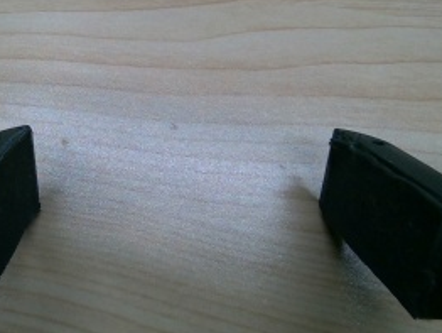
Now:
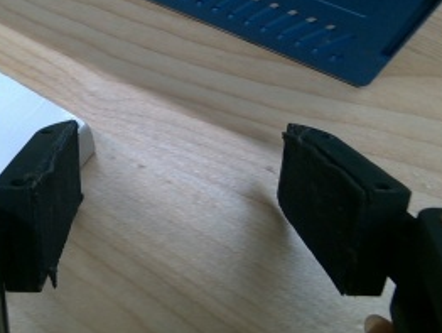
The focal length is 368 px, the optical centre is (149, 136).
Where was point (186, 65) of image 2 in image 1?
out of view
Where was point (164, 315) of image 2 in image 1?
out of view
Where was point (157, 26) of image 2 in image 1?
out of view
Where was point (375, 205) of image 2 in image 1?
on the gripper
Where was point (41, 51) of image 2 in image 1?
out of view
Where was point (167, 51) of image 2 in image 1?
out of view
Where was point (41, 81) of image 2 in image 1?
out of view
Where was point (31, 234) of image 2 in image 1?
on the gripper
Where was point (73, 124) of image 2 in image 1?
on the gripper
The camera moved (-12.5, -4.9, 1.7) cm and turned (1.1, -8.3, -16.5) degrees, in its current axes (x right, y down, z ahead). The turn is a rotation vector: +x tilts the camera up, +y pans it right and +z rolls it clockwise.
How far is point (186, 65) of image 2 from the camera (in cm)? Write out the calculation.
In image 1: out of view, so can't triangulate
Estimated depth ≈ 13.5 cm
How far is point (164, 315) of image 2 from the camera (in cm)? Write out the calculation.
In image 1: out of view, so can't triangulate
Estimated depth ≈ 9.6 cm
